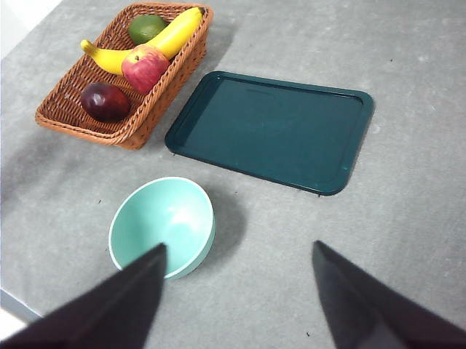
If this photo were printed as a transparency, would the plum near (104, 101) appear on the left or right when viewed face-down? Right.
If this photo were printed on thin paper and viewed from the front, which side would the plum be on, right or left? Left.
